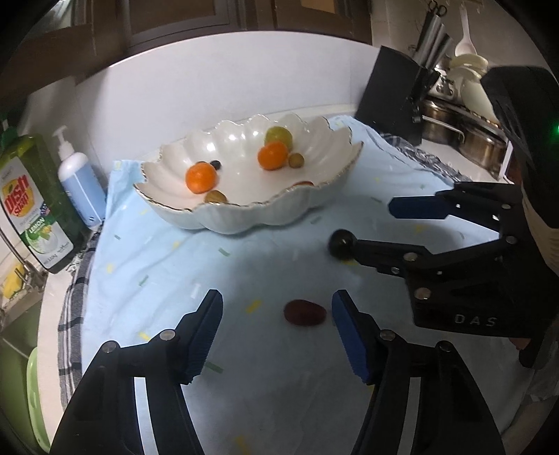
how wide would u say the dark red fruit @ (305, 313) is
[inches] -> 0.8 inches
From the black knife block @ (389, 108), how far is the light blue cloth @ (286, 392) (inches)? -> 20.4 inches
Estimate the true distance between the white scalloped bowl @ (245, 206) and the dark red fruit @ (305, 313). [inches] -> 3.6 inches
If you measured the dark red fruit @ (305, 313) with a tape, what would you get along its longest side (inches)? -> 1.2 inches
